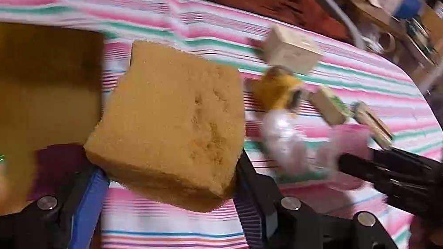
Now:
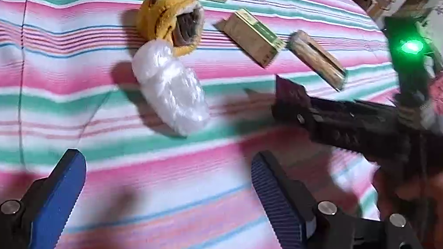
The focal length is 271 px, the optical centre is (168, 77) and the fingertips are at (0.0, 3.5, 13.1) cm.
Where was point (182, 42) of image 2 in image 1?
[290, 110]
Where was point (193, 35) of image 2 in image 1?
[296, 105]
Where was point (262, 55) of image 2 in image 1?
[335, 121]
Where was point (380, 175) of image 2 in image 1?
[418, 223]
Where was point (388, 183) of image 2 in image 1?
[425, 231]
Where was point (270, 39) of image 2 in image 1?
[341, 109]
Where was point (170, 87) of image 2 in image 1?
[287, 142]
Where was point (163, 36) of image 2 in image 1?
[280, 105]
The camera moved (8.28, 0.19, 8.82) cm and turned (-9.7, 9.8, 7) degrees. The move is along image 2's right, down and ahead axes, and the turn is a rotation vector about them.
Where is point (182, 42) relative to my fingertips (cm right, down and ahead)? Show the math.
In image 1: (290, 110)
Lens distortion: too large to triangulate
Depth ≈ 24.1 cm
Right of the camera = (x − centre x) × depth ÷ focal length = (182 − 168) × 24.1 ÷ 271 = 1.2 cm
Down from the camera = (y − centre y) × depth ÷ focal length = (42 − 77) × 24.1 ÷ 271 = -3.1 cm
From the fingertips = (right, down, depth) − fingertips = (1.2, -3.1, 24.1) − (0.0, 3.5, 13.1) = (1.2, -6.6, 11.0) cm
If I closed now, would that point be between the fingertips? no
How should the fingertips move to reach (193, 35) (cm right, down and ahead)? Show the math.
In image 1: (296, 105)
Lens distortion: too large to triangulate
Depth ≈ 24.3 cm
Right of the camera = (x − centre x) × depth ÷ focal length = (193 − 168) × 24.3 ÷ 271 = 2.2 cm
Down from the camera = (y − centre y) × depth ÷ focal length = (35 − 77) × 24.3 ÷ 271 = -3.8 cm
From the fingertips = (right, down, depth) − fingertips = (2.2, -3.8, 24.3) − (0.0, 3.5, 13.1) = (2.2, -7.3, 11.2) cm
If I closed now, would that point be between the fingertips? no
